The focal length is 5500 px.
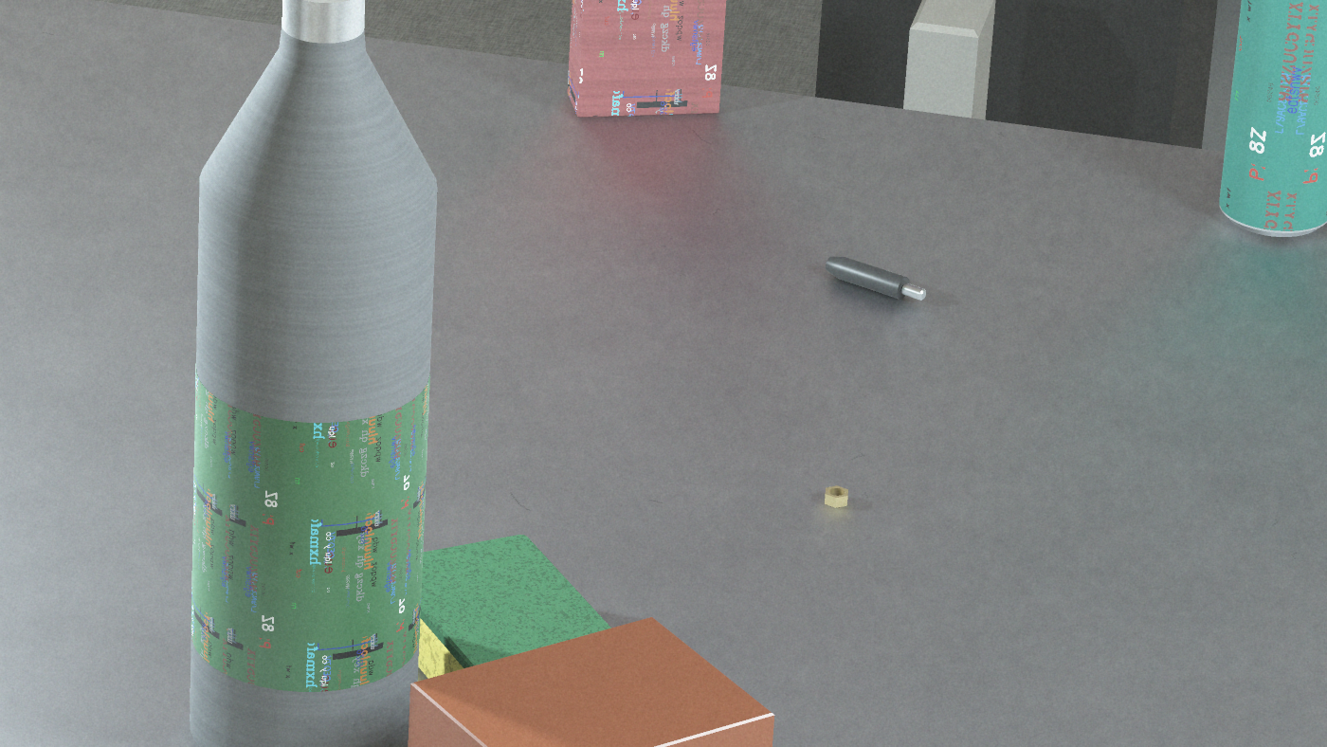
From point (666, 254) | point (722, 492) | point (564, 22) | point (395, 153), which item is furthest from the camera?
point (564, 22)

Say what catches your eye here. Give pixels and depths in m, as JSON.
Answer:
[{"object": "bottle", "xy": [311, 402], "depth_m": 2.029}, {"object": "nut", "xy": [836, 497], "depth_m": 2.322}]

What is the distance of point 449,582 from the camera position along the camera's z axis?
7.180ft

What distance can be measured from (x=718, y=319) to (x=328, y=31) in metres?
0.516

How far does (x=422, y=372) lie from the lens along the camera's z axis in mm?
2055

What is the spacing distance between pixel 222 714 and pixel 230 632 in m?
0.038

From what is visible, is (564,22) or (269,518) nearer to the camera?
(269,518)

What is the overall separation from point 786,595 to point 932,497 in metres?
0.112

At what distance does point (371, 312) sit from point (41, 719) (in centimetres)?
23.6

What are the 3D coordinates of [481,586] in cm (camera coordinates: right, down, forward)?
(-7.2, 8.5, 218.7)

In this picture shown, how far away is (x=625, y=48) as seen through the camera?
8.710 ft

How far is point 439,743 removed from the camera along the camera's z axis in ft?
6.649

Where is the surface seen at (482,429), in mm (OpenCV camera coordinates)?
(-78, 24, 2370)

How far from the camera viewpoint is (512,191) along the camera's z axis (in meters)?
2.589

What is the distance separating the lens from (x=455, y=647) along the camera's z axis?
7.033 feet

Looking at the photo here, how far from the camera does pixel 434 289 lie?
2.490m

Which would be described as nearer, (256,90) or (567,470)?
(256,90)

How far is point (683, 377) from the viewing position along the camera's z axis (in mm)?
2425
